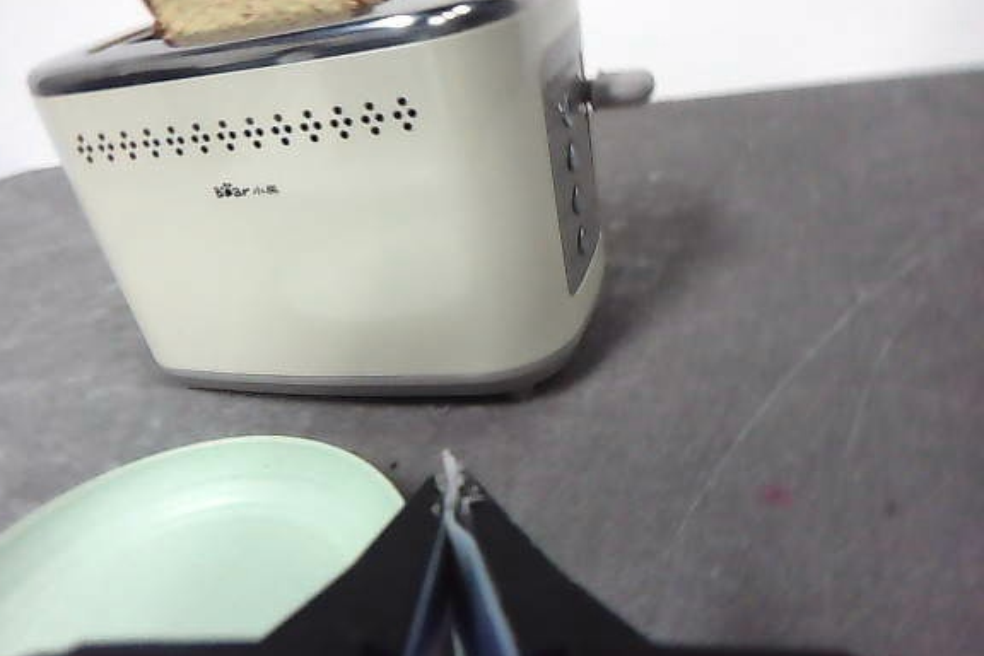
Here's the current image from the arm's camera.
Question: If a left-to-right scan line sweeps across the photo, does it pass the gripper before or after the toaster?
Answer: after

Question: If this photo were placed immediately to the left of another photo, would the toaster be closer to the join than to this photo's outer edge?
Answer: no

